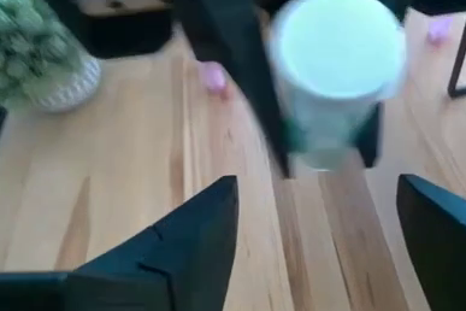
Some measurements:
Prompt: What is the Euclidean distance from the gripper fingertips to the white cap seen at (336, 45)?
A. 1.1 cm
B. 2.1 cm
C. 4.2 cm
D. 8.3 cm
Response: C.

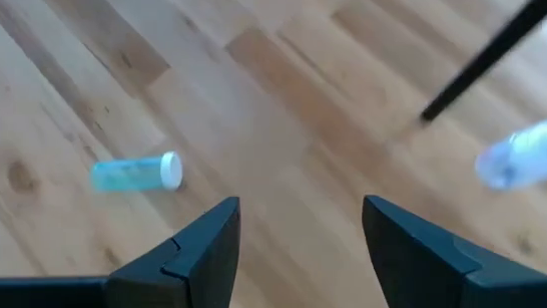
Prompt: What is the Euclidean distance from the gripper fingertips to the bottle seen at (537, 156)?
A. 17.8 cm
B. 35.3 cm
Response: A.

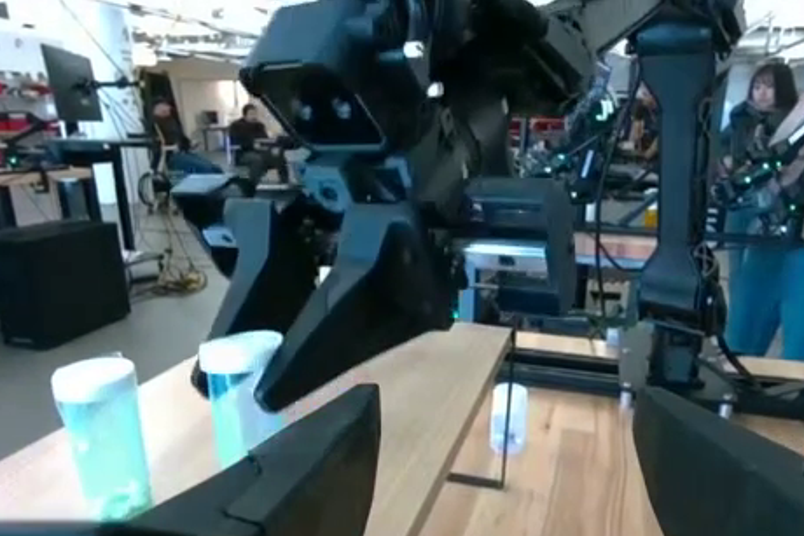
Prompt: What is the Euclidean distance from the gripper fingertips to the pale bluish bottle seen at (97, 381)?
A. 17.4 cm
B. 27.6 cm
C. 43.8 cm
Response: A.

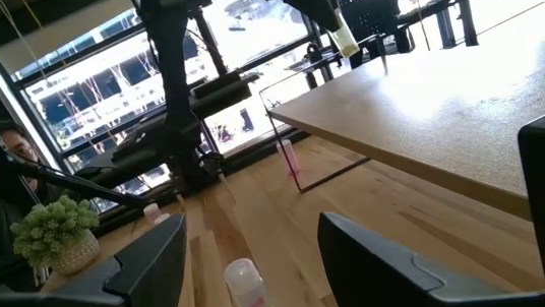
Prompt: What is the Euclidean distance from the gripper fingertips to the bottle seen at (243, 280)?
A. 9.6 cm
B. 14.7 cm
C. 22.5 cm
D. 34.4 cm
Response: C.

